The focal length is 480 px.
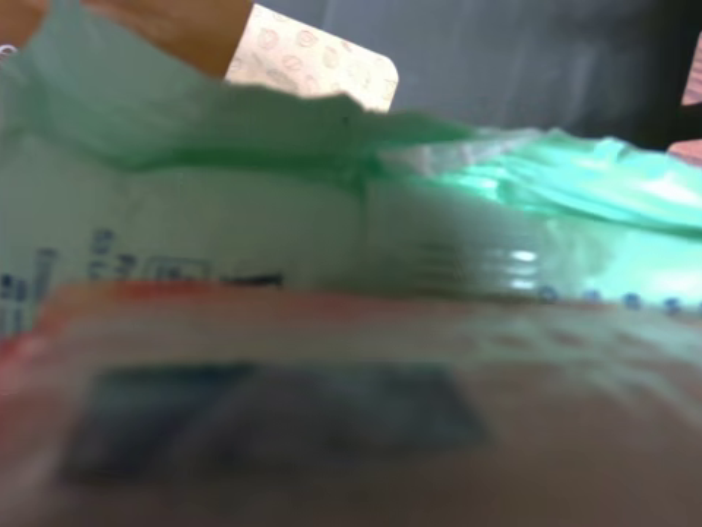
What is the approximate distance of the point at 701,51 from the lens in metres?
0.12

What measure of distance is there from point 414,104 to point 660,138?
0.07 meters

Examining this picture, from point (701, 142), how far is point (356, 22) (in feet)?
0.32

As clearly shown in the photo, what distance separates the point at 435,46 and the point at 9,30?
0.10 metres

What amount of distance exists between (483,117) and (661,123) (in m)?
0.05

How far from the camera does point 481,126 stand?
14.0cm

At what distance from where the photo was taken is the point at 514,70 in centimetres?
13.9

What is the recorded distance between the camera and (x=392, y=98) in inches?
5.33

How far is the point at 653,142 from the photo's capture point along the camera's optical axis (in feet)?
0.43

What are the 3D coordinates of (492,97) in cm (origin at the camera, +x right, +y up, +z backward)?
(4.2, 4.9, -13.9)

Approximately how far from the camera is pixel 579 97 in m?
0.14

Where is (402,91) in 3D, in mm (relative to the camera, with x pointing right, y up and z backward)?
(15, 49, -136)

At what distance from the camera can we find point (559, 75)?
0.461 ft

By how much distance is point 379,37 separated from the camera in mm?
134

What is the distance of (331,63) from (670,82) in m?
0.10

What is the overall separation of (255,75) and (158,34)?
2.4 centimetres

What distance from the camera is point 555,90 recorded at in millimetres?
141

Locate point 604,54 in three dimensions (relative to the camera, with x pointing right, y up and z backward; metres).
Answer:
(0.076, 0.062, -0.139)

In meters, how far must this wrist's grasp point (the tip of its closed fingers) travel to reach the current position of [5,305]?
0.07
